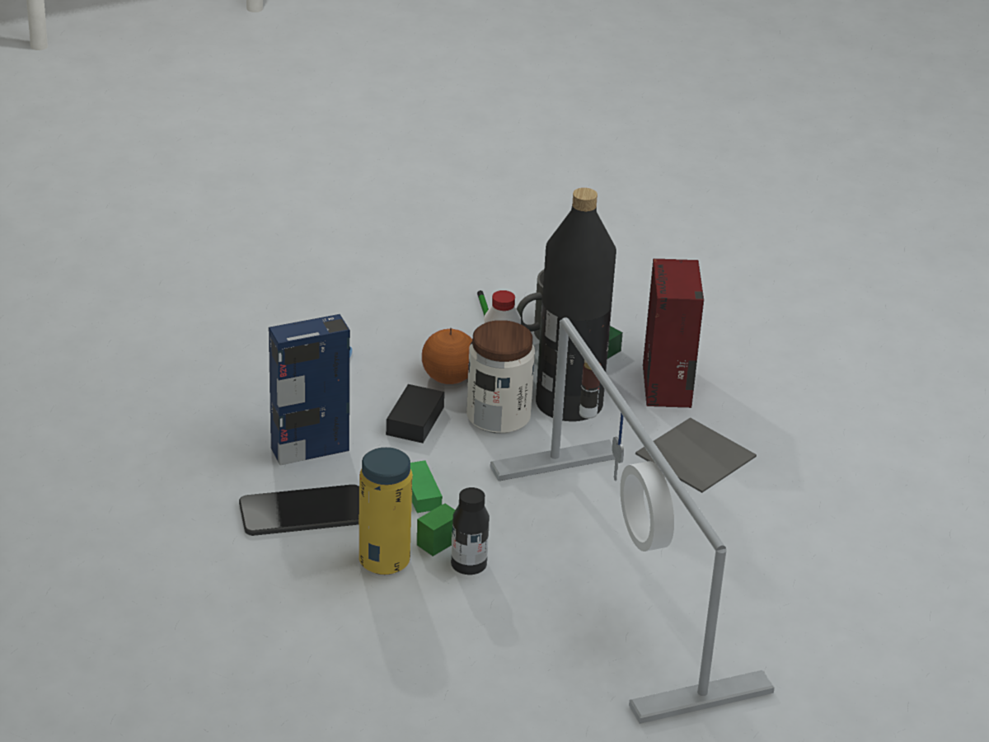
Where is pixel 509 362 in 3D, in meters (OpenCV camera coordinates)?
(0.019, -0.011, 2.712)

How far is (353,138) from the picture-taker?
3.391 meters

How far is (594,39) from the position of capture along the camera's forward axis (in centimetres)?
370.9

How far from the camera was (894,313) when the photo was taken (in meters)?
3.044

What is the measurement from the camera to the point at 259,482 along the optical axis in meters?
2.671

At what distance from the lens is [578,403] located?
109.73 inches

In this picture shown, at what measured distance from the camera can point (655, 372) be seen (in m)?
2.805

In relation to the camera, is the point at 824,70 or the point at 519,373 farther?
the point at 824,70

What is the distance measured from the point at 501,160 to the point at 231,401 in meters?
0.742

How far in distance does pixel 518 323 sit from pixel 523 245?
414mm

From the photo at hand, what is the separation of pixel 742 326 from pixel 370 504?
0.741m

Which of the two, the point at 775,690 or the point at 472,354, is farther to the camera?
the point at 472,354

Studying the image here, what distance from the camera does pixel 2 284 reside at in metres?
3.008

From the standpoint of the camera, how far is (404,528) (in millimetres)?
2504

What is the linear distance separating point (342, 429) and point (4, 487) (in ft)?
1.359

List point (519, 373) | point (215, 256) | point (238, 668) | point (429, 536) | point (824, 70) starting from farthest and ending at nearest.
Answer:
point (824, 70), point (215, 256), point (519, 373), point (429, 536), point (238, 668)

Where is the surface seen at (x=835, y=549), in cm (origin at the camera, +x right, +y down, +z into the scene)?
(40.7, 21.3, 261.2)
